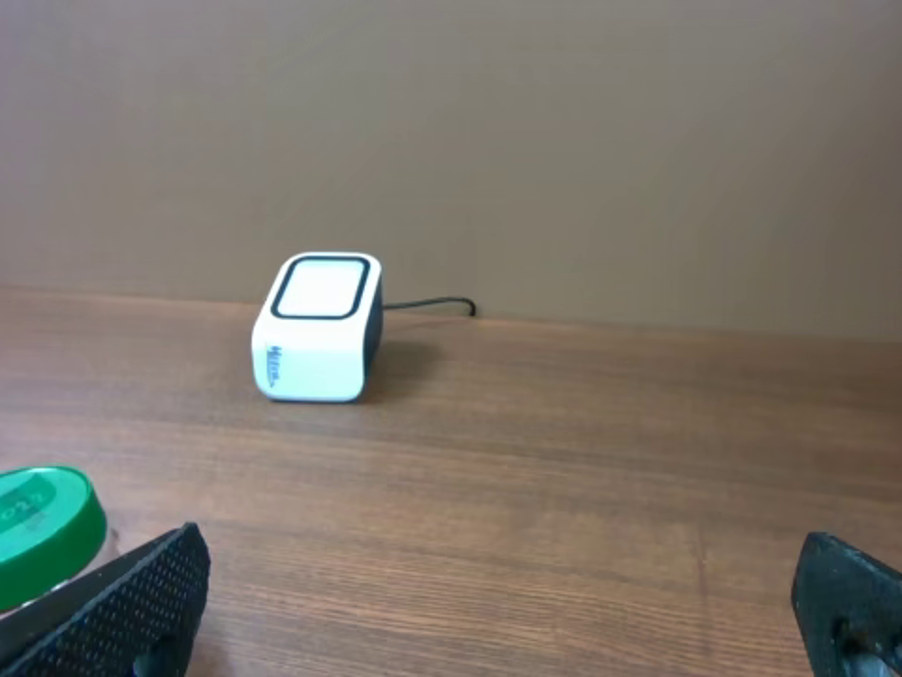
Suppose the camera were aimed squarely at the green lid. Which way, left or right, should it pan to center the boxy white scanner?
right
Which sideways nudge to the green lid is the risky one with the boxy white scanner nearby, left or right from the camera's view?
right
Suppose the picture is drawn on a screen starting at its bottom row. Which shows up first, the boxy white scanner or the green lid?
the green lid
